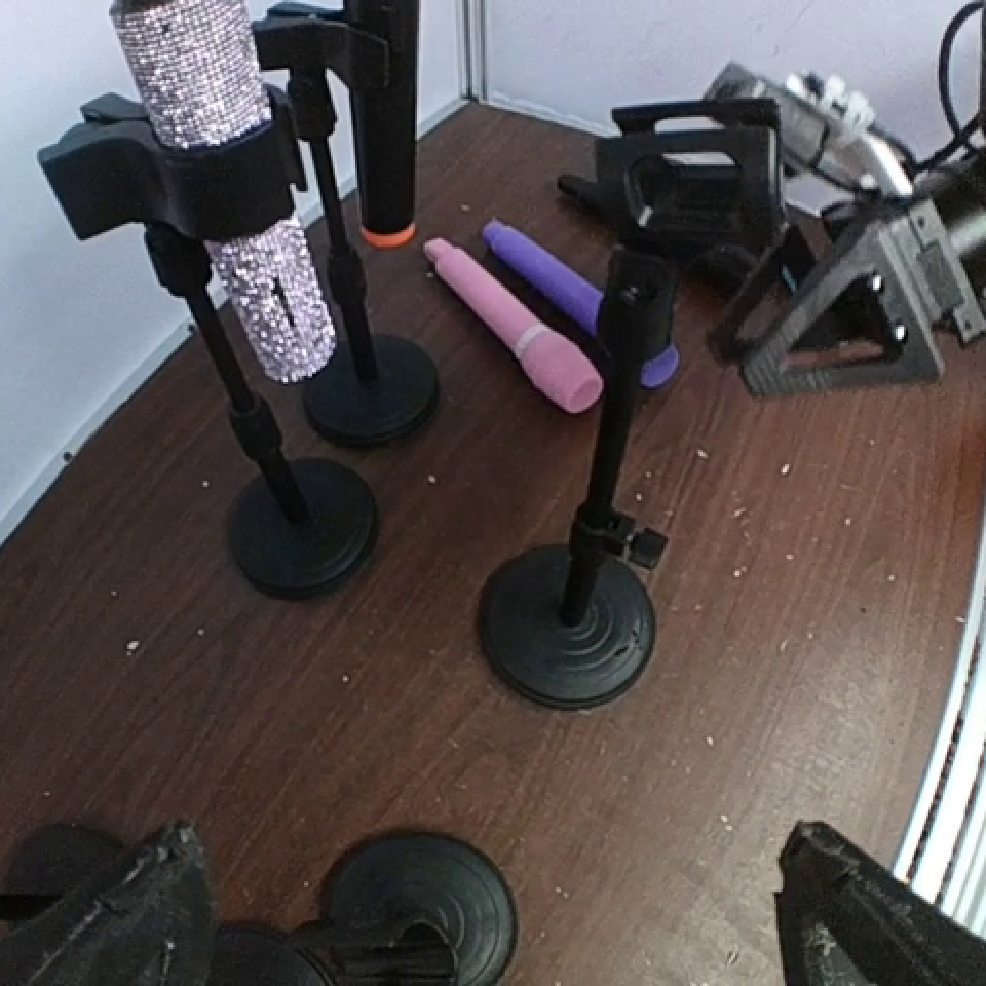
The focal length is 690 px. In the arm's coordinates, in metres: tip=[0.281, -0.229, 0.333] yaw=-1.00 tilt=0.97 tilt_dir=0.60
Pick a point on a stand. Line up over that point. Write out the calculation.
Stand: at (567, 621)
Going straight down, the gripper lands at: (516, 886)
Error right in the picture ≈ 0.033 m
Error up in the picture ≈ 0.158 m
Picture right, in the arm's axes = (cos(yaw), sin(yaw)) = (cos(-1.00), sin(-1.00)) = (0.540, -0.841)
Picture up, in the arm's axes = (-sin(yaw), cos(yaw)) = (0.841, 0.540)
Move = error right × picture right + error up × picture up = 0.033 × (0.540, -0.841) + 0.158 × (0.841, 0.540) = (0.151, 0.058) m
Goal = tip + move = (0.281, -0.229) + (0.151, 0.058) = (0.432, -0.171) m
Distance to move = √(0.151² + 0.058²) = 0.162 m
Already lined up (within 0.02 m)? 0.162 ≥ 0.02, so no
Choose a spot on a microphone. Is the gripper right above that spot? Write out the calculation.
Microphone: at (381, 111)
Going straight down, the gripper lands at: (516, 886)
Error right in the picture ≈ -0.059 m
Error up in the picture ≈ 0.326 m
Picture right, in the arm's axes = (cos(yaw), sin(yaw)) = (cos(-1.00), sin(-1.00)) = (0.540, -0.841)
Picture up, in the arm's axes = (-sin(yaw), cos(yaw)) = (0.841, 0.540)
Move = error right × picture right + error up × picture up = -0.059 × (0.540, -0.841) + 0.326 × (0.841, 0.540) = (0.242, 0.226) m
Goal = tip + move = (0.281, -0.229) + (0.242, 0.226) = (0.523, -0.003) m
Distance to move = √(0.242² + 0.226²) = 0.331 m
Lined up (within 0.02 m)? 0.331 ≥ 0.02, so no
